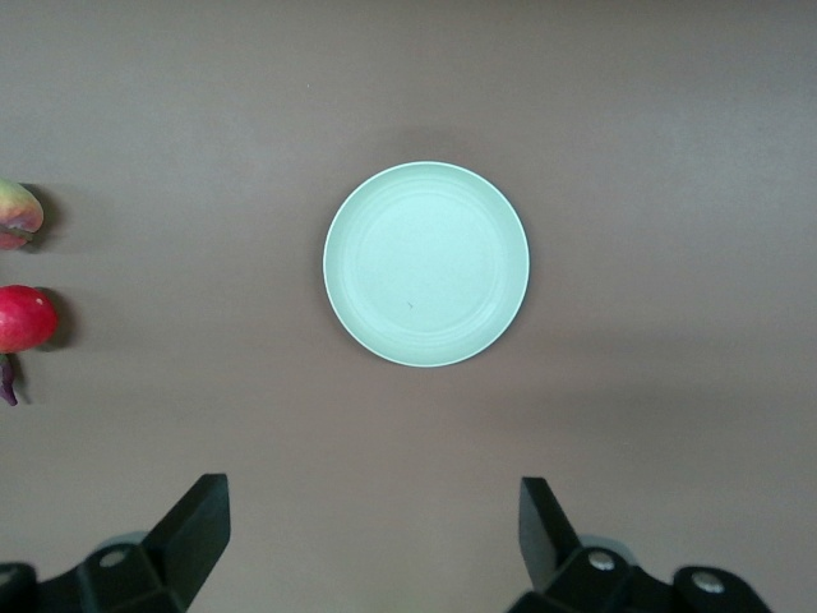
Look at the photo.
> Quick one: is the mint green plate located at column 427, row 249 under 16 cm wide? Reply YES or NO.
NO
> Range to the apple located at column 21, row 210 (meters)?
0.525
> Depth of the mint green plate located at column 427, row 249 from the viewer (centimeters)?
55.9
